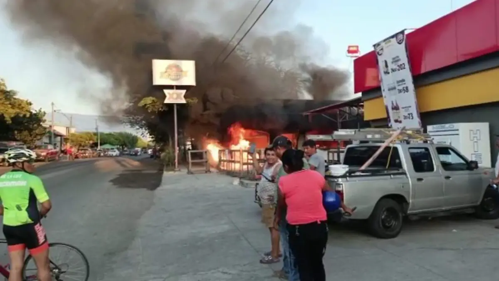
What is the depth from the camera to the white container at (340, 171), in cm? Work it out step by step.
Edge pixels: (328, 169), (349, 169)
Real size parallel to the image plane ~ 30.4 cm
Size in pixels = 349 - 328 = 21 px
Focal length ~ 410 px
Depth = focal length * real size / size in pixels = 410 * 30.4 / 21 = 593.5 cm
